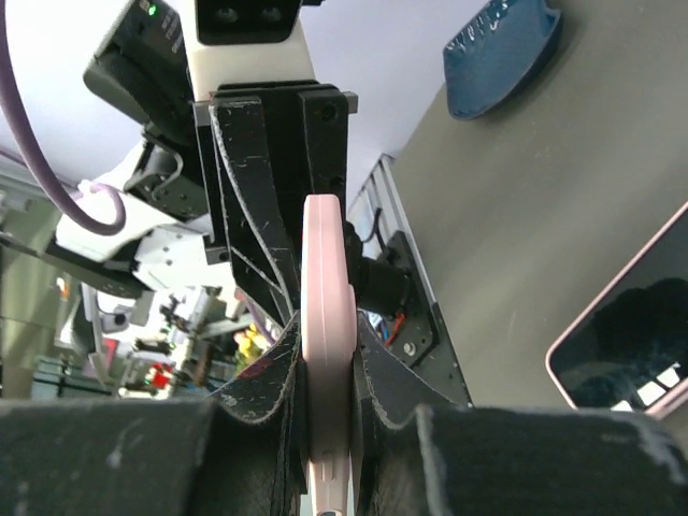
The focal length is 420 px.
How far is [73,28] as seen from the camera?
22.06 inches

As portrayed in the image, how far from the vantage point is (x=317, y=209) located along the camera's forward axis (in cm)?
13.3

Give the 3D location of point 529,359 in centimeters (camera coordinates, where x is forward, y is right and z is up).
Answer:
(32.6, 14.5, -7.6)

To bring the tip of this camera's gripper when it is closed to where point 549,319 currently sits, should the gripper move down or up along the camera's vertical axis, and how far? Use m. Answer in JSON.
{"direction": "down", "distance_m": 0.024}

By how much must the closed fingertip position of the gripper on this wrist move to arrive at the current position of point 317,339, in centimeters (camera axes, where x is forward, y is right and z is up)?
(-5.4, -0.2, 0.3)

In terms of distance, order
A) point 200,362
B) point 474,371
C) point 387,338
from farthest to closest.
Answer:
point 200,362 → point 387,338 → point 474,371

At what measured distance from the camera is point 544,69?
0.412 metres

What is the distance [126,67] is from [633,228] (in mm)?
327

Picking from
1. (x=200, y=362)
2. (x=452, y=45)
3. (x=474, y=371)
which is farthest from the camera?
(x=200, y=362)

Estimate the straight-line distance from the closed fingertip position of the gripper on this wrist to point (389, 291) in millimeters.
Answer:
343

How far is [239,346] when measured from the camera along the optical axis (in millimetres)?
2775

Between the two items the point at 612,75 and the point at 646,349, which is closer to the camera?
the point at 646,349

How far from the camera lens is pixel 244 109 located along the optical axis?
0.176 meters

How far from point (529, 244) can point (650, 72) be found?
0.493ft

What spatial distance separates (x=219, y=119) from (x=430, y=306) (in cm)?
34.8

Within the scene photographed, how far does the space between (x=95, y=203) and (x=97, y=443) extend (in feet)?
1.362

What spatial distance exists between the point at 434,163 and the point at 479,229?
0.534 ft

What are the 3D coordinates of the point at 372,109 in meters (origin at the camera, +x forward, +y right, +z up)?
(0.679, 0.046, 0.246)

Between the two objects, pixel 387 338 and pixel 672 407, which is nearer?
pixel 672 407

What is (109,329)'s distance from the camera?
0.815m

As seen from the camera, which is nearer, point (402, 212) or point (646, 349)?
point (646, 349)

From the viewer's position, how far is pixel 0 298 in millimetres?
3814

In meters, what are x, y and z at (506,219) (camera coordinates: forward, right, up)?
(0.398, 0.155, 0.040)

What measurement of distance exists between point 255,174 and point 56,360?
4.881m

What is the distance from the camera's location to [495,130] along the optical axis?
457 mm

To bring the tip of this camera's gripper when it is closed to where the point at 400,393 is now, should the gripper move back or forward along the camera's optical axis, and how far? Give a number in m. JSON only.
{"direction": "back", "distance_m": 0.071}

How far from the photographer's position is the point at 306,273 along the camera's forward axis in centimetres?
10.8
